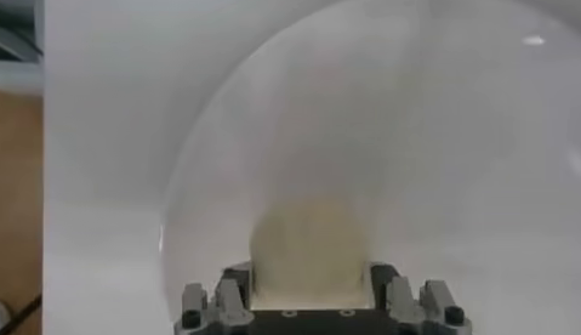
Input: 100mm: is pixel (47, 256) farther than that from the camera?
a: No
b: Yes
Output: b
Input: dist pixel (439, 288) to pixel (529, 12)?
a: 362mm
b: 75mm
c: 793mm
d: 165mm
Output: d
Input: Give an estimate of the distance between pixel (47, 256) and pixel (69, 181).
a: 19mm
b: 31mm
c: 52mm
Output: c
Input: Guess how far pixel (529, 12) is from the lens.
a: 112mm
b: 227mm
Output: b
